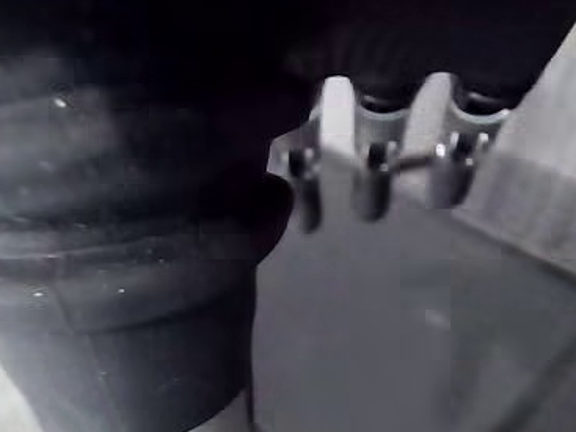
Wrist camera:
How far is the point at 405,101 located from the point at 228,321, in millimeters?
around 86 millimeters
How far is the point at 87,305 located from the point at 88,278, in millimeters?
around 3 millimeters
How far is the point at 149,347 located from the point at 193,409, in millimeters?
around 12 millimeters
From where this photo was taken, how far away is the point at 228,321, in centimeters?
around 6.4 centimeters
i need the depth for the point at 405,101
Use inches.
around 5.0 inches
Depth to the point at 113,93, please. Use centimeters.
around 4.7 centimeters
